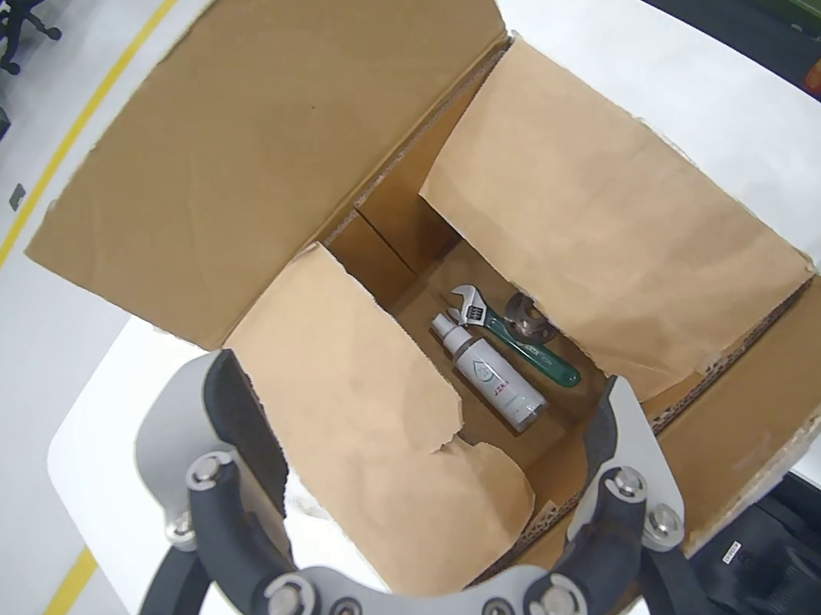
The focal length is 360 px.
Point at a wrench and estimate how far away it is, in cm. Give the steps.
Position in the image: (475, 312)
Edge pixels: (463, 302), (569, 387)
Apparent size = √((569 - 463)² + (387 - 302)²) = 136 px
True size ≈ 13.6 cm
Distance from the camera = focal length × true size / apparent size = 360 × 13.6 / 136 = 36.0 cm
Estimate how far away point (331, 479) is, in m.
0.23
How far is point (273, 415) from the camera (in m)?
0.25
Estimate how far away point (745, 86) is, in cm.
33.2
